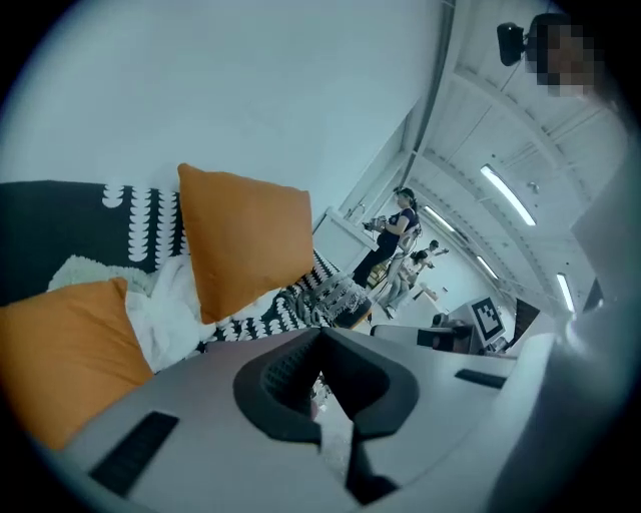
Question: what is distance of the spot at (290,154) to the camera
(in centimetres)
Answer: 56.3 centimetres.

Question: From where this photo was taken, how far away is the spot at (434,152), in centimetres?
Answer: 232.8 centimetres.

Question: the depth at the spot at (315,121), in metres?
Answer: 0.519 metres.

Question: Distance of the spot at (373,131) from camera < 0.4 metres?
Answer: No.

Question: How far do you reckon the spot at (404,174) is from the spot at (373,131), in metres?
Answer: 3.835 metres.

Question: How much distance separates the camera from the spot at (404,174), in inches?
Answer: 150.1 inches.

